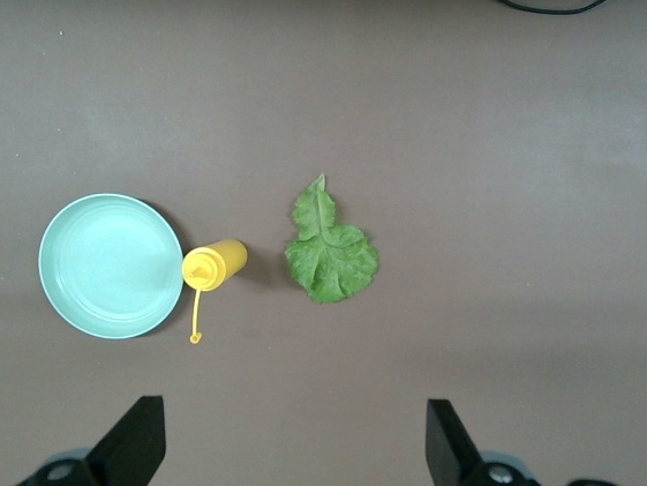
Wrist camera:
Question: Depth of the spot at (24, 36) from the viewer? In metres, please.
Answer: around 0.598m

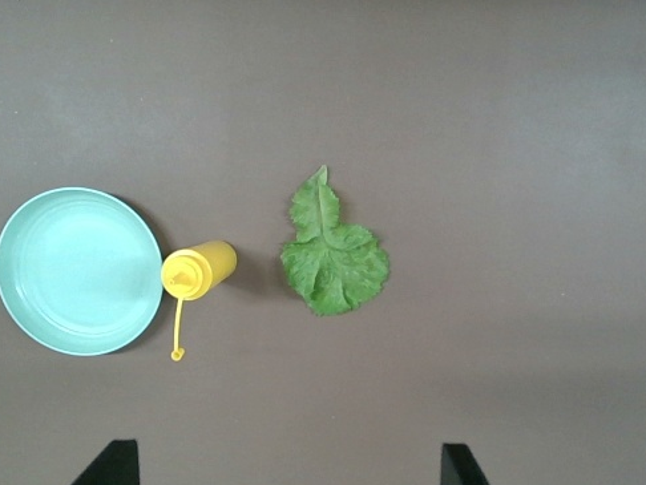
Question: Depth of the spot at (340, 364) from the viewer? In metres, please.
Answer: around 0.621m

